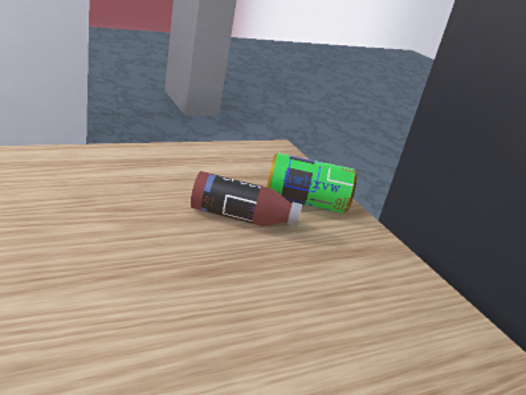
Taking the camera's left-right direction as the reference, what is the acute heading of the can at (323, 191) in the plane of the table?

7°

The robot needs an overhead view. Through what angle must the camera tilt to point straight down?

62°

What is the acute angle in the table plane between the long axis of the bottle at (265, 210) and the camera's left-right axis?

10°

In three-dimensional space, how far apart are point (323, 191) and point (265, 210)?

4 inches

